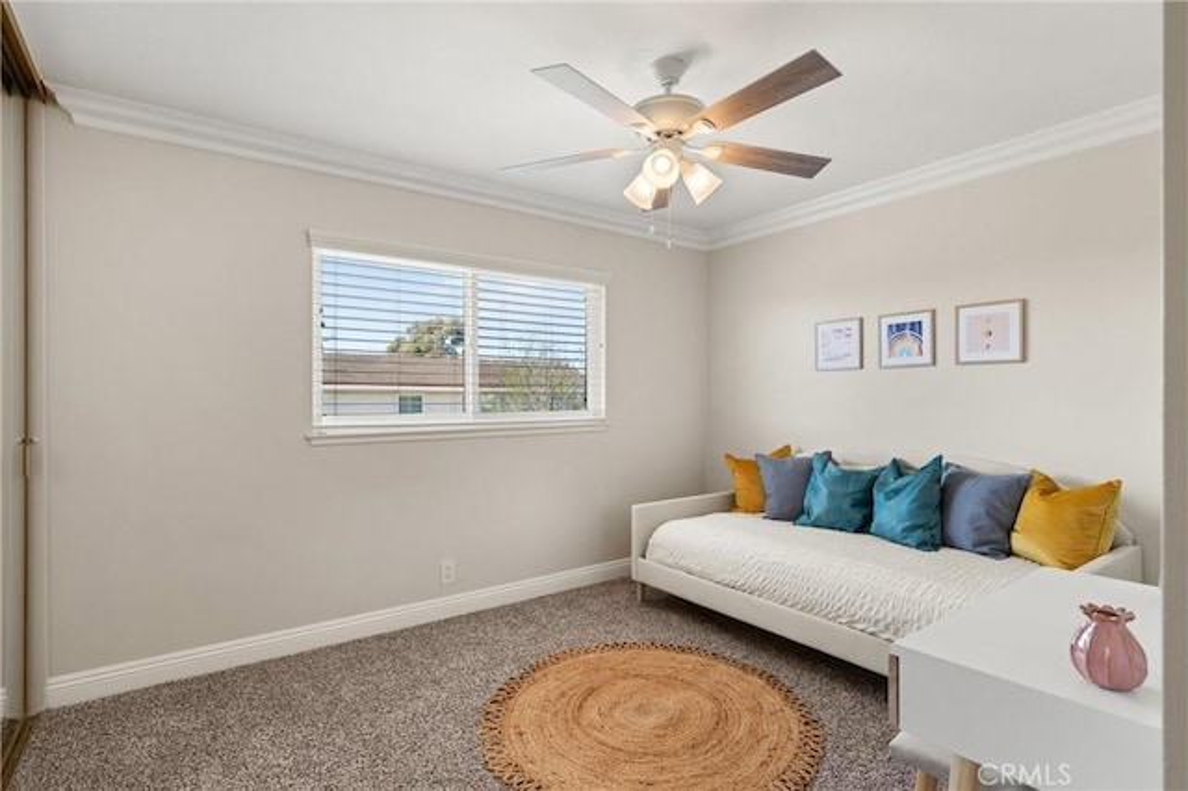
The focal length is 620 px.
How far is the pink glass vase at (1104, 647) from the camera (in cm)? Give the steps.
Opposite edges: (1108, 605), (1108, 691)
True size ≈ 13.7 cm
Size in pixels = 691 - 605 = 86 px
Depth = focal length × true size / size in pixels = 620 × 13.7 / 86 = 98.8 cm
